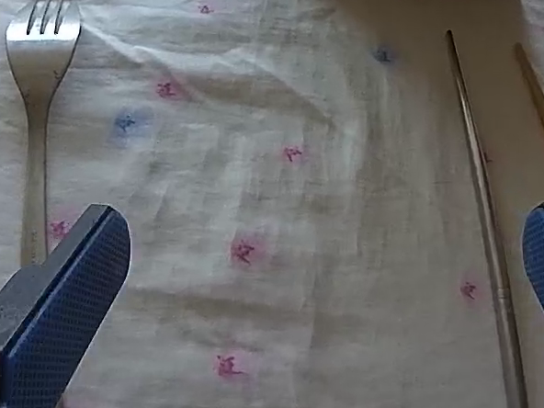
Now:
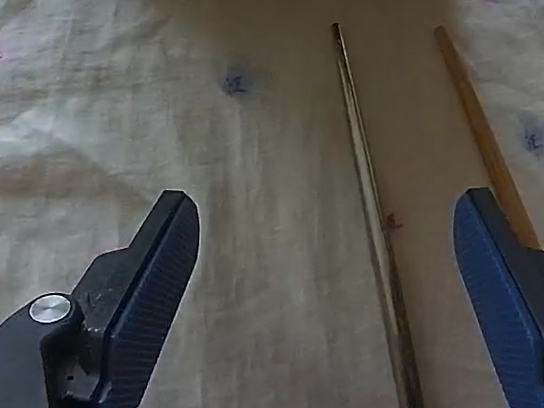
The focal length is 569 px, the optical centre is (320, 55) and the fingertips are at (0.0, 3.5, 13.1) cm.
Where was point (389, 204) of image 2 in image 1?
[484, 146]
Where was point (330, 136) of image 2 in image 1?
[445, 98]
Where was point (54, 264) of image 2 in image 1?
[254, 148]
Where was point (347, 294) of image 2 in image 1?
[457, 195]
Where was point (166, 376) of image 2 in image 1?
[333, 232]
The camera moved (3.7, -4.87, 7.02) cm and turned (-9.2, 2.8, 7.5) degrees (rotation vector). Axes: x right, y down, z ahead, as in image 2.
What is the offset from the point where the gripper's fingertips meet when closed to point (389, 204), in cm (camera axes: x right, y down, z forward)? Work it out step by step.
In image 1: (484, 146)
Lens distortion: small
Without the rotation = (484, 146) rotated by (9.2, -2.8, -7.5) degrees = (457, 34)
Parallax in y = 34 - 204 = -170 px
Pixels from centre = 34 - 55 = -21 px
Depth = (focal length × move down - pixels from centre × move ahead) / parallax = (569 × (-4.87) - (-21) × 7.02) / (-170) = (-2771.03 - (-147.42)) / (-170) = -2623.61 / (-170) = 15.4 cm
Right of the camera ≈ 1.9 cm
Down from the camera ≈ 4.2 cm
From the fingertips = (right, down, depth) - fingertips = (1.9, 4.2, 15.4) - (0.0, 3.5, 13.1) = (1.9, 0.7, 2.3) cm
Between the fingers? no
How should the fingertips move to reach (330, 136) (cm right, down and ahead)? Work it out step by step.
In image 1: (445, 98)
Lens distortion: small
Without the rotation = (445, 98) rotated by (9.2, -2.8, -7.5) degrees = (415, -8)
Parallax in y = -8 - 136 = -144 px
Pixels from centre = -8 - 55 = -63 px
Depth = (focal length × move down - pixels from centre × move ahead) / parallax = (569 × (-4.87) - (-63) × 7.02) / (-144) = (-2771.03 - (-442.26)) / (-144) = -2328.77 / (-144) = 16.2 cm
Right of the camera = (x - centre x) × depth / focal length = (330 - 320) × 16.2 / 569 = 0.3 cm
Down from the camera = (y - centre y) × depth / focal length = (136 - 55) × 16.2 / 569 = 2.3 cm
From the fingertips = (right, down, depth) - fingertips = (0.3, 2.3, 16.2) - (0.0, 3.5, 13.1) = (0.3, -1.2, 3.1) cm
Between the fingers? no
